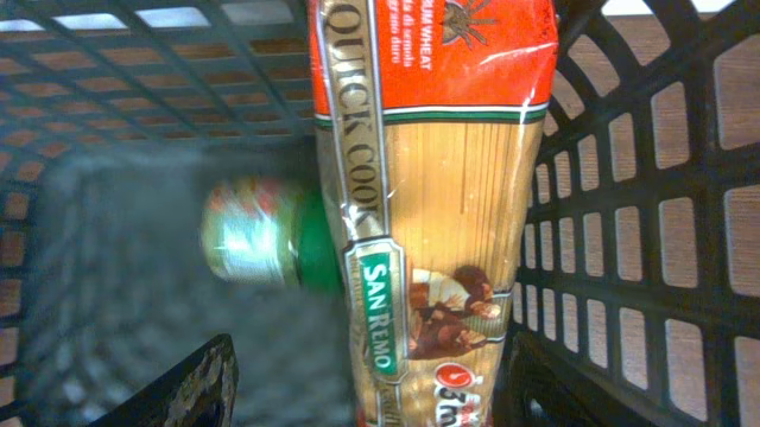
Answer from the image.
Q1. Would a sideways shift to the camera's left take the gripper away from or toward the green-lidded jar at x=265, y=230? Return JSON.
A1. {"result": "toward"}

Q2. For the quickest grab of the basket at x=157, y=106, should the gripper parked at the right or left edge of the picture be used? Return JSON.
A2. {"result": "left"}

